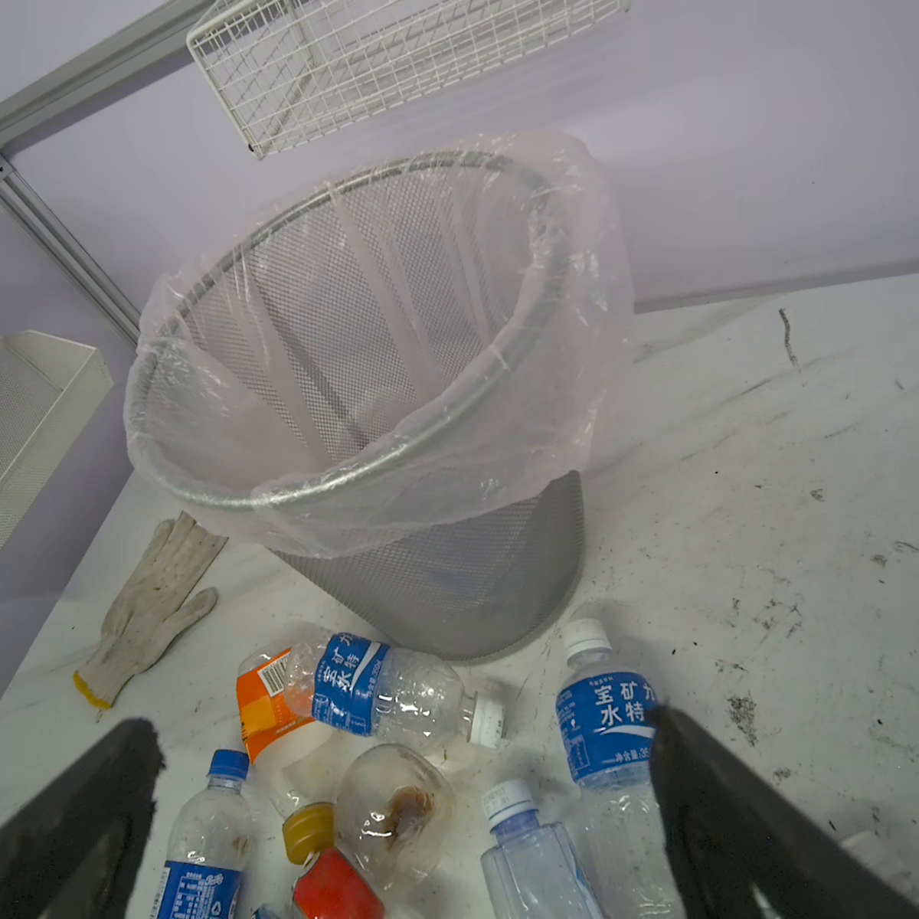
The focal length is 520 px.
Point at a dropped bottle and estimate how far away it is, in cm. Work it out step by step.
Position in the image: (213, 834)
Opposite edges: (171, 829), (251, 847)
Span in the image = √((251 - 171)² + (847 - 829)²) = 82 px
Physical span ≈ 6.0 cm
Distance from the camera = focal length · physical span / span in the image = 520 · 6.0 / 82 = 38.0 cm
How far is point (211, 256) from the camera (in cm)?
37.5
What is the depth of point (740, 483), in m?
0.42
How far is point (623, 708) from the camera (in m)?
0.31
